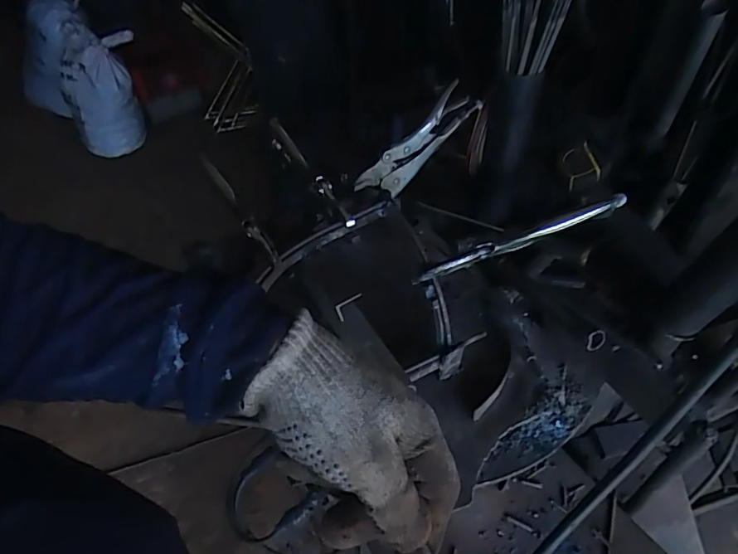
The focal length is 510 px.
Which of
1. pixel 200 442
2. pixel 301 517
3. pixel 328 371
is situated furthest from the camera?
pixel 200 442

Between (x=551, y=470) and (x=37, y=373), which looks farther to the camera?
(x=551, y=470)

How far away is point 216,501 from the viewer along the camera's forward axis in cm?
120.0

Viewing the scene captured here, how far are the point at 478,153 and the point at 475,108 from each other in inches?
3.00

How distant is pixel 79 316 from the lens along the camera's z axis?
0.894ft

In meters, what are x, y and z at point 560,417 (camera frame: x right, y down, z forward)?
(0.183, 0.134, 0.483)

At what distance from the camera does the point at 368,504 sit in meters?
0.260

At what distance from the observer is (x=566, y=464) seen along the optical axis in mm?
755

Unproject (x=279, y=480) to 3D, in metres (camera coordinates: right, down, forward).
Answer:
(-0.221, 0.504, 1.252)

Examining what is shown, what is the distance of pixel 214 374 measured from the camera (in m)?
0.268

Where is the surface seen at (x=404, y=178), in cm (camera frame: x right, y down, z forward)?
(3.8, -10.7, 54.8)

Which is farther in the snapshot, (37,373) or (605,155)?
(605,155)

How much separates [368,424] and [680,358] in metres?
0.461

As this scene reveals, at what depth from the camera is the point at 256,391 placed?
267mm

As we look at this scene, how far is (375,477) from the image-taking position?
9.78 inches

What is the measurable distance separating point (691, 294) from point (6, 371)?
548mm

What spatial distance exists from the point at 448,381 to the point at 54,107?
8.439ft

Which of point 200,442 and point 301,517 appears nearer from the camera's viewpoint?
point 301,517

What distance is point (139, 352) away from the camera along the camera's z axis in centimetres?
27.2

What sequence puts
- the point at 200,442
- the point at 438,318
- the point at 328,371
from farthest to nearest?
the point at 200,442, the point at 438,318, the point at 328,371

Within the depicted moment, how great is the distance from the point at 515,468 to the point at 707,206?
16.57 inches

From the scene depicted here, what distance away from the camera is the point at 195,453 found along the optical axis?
128.7cm

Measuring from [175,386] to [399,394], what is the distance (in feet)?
0.407
